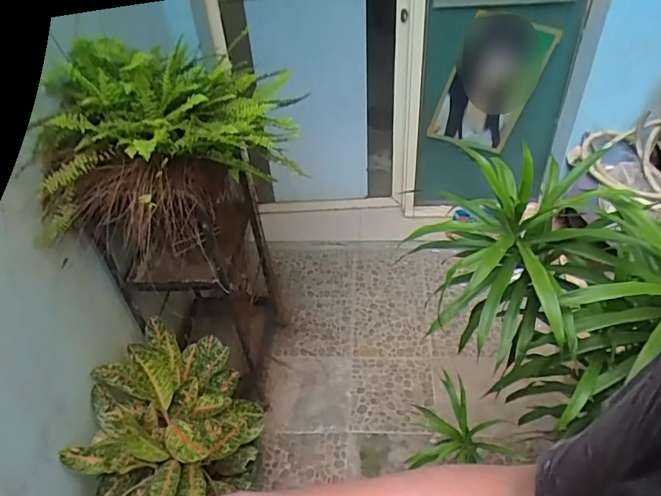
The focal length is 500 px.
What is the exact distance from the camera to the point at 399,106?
6.853ft

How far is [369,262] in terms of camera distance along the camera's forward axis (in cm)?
232.0

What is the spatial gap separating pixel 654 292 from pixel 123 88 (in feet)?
3.565

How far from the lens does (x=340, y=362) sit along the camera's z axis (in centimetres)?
189.0

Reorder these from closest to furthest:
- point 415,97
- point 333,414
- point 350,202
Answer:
point 333,414, point 415,97, point 350,202

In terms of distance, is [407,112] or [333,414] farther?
[407,112]

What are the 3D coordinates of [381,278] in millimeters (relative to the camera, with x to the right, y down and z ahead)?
(225, 135, 2234)

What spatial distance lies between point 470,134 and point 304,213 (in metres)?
0.894

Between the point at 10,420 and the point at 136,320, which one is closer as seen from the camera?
the point at 10,420

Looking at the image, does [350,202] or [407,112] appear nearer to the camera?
[407,112]

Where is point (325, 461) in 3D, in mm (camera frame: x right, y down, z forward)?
(-17, 688, 1627)

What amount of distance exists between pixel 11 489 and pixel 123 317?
50.3 centimetres

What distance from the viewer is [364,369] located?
74.09 inches

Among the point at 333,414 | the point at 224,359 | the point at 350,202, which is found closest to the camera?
the point at 224,359

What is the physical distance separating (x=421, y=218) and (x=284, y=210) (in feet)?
2.270

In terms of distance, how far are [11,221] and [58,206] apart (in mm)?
122

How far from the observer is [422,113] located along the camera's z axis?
2171 mm

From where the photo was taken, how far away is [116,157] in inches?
43.35

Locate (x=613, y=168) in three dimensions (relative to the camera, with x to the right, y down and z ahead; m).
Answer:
(1.010, -0.283, 1.796)

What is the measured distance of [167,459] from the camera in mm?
1220

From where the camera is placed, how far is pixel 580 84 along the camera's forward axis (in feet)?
7.345

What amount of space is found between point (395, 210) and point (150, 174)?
5.115 feet

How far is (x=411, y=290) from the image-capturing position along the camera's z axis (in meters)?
2.215
